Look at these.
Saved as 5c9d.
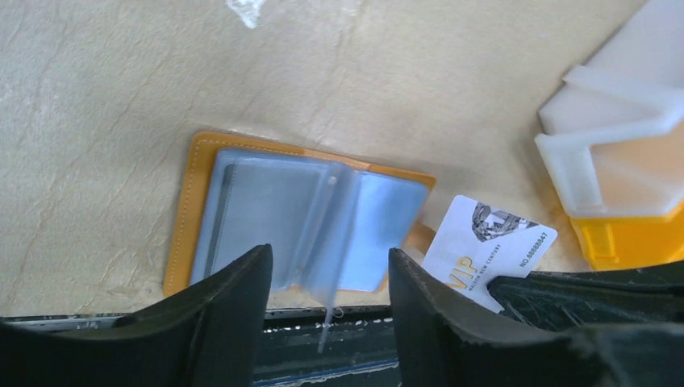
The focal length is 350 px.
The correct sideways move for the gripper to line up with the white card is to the right.
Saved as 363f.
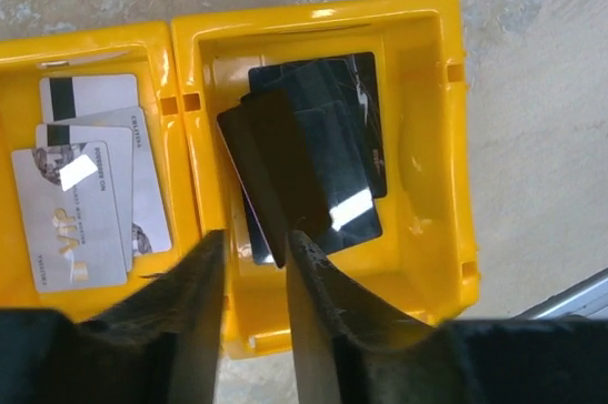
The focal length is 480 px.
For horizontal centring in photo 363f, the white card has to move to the right.
